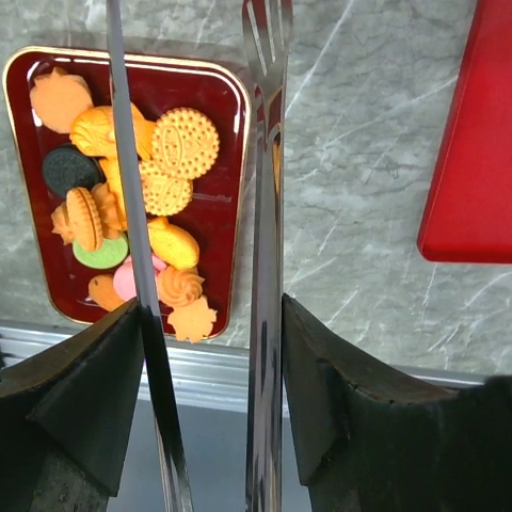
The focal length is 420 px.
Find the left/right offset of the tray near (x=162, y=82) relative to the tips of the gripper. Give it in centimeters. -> The side-to-side move that centers the gripper on the tray near (x=162, y=82) is 4 cm left.
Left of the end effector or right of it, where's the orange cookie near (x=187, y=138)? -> With the gripper as reference, the orange cookie near (x=187, y=138) sits to the left.
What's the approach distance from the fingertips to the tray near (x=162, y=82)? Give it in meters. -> Ignoring sideways offset, the tray near (x=162, y=82) is ahead of the fingertips along the gripper's axis by 0.19 m.
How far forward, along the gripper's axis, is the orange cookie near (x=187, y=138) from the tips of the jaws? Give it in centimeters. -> Along the gripper's pointing direction, the orange cookie near (x=187, y=138) lies ahead of the fingertips by 16 cm.
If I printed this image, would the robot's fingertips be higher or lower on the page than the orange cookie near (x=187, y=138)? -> The robot's fingertips are lower in the image.
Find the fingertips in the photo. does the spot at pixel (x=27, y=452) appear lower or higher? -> The spot at pixel (x=27, y=452) is lower in the photo.
